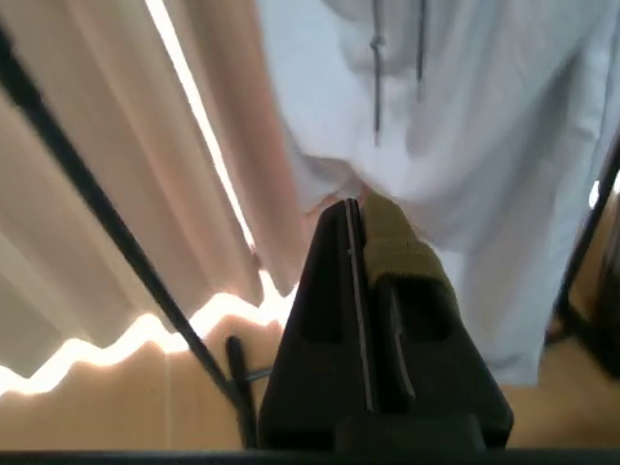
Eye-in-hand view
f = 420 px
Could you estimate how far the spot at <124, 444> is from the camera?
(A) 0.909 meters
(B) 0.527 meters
A
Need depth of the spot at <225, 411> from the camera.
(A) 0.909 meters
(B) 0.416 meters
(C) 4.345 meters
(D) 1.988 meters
A
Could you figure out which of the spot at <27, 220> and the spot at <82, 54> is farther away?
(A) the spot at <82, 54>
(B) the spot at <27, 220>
B
